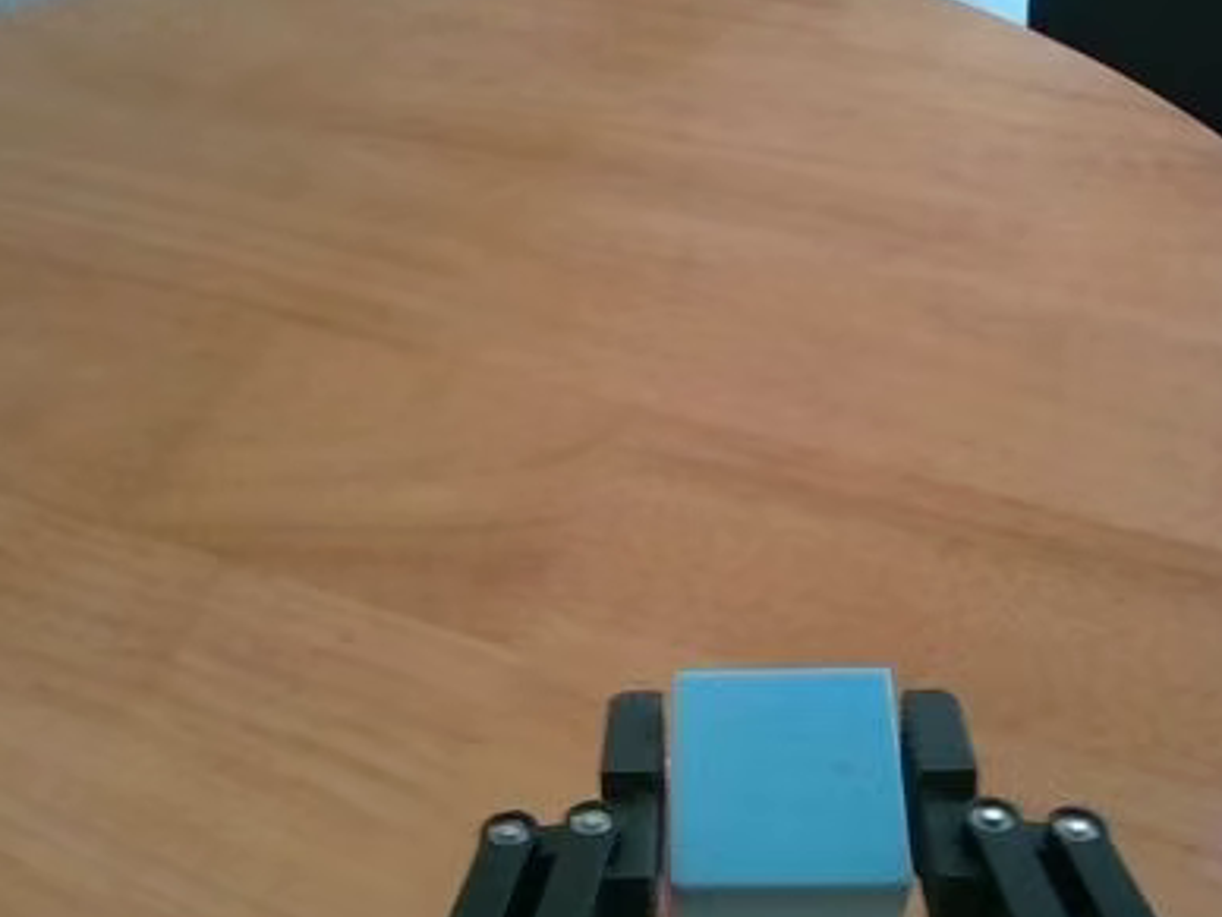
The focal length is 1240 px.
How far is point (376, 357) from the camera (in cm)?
33.8
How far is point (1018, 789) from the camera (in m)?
0.252
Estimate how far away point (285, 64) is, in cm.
43.2
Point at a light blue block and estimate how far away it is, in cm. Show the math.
Position in the image: (788, 839)
Edge pixels: (669, 814), (902, 814)
Size in pixels = 902 - 669 = 233 px
Actual size ~ 2.9 cm
Distance = focal length * actual size / size in pixels = 1240 * 2.9 / 233 = 15.4 cm
